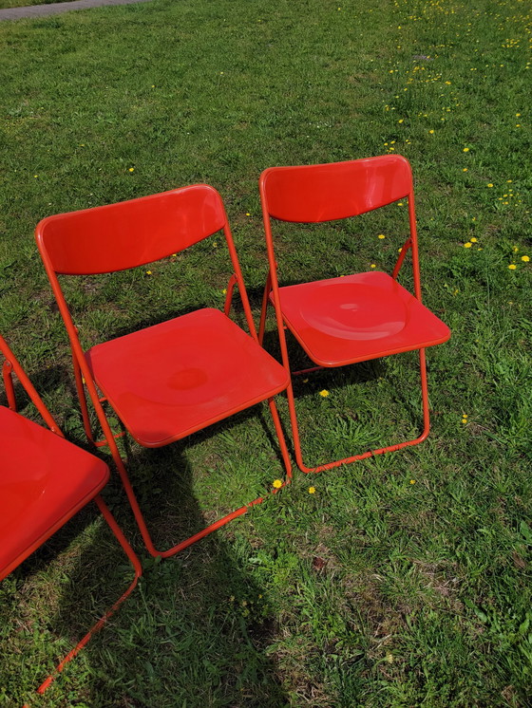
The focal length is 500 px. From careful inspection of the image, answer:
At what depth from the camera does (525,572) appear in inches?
71.4

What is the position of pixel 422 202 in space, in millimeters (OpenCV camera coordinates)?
(1222, -1185, 3918)

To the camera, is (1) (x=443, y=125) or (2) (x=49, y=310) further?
(1) (x=443, y=125)

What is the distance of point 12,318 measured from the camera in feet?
9.84

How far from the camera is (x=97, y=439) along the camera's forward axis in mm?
2348

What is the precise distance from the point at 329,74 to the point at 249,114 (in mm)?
1708

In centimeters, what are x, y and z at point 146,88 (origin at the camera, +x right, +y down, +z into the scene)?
(-150, -333, 629)

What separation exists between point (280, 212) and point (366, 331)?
594 mm

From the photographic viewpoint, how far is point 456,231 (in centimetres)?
358

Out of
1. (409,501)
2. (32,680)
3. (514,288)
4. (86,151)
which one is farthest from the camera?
(86,151)

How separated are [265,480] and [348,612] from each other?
0.62 metres

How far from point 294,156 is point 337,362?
10.9 ft

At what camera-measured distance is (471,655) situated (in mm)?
1623

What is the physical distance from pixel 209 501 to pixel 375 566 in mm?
709

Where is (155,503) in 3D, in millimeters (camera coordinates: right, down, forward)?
(-464, 627, 2100)

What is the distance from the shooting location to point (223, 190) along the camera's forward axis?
4.21 metres

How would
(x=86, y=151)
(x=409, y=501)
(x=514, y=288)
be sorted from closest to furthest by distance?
(x=409, y=501)
(x=514, y=288)
(x=86, y=151)

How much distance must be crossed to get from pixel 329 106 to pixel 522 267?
10.9 ft

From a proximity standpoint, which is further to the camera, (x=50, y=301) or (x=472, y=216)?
(x=472, y=216)

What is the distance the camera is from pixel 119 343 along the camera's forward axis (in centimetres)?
199

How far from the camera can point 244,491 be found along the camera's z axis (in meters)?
2.13

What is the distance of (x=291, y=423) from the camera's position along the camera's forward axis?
90.1 inches

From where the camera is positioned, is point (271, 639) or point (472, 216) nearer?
point (271, 639)
